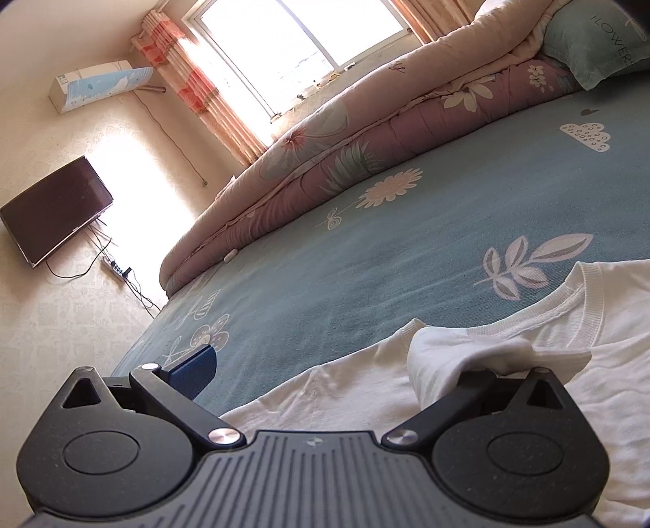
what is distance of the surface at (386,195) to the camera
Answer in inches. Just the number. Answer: 22
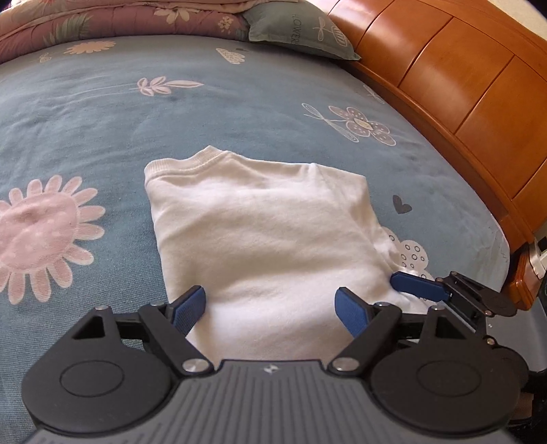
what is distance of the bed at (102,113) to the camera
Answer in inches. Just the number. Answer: 10
